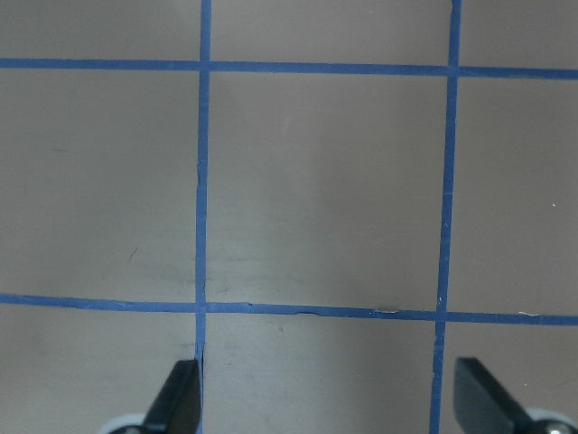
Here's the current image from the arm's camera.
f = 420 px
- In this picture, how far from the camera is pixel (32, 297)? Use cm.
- 42.7 centimeters
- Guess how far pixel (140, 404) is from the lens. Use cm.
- 43.0 centimeters
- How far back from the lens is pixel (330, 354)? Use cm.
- 42.1 centimeters
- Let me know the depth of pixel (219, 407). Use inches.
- 16.8 inches
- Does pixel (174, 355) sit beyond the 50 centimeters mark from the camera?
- nope
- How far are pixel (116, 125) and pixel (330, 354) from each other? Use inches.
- 12.3 inches
